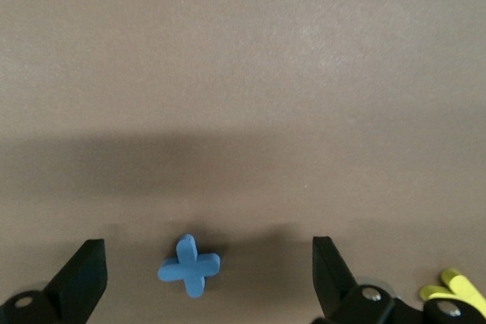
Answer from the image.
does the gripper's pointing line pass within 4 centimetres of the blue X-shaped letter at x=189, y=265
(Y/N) Y
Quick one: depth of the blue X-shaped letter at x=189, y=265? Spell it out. seventeen centimetres
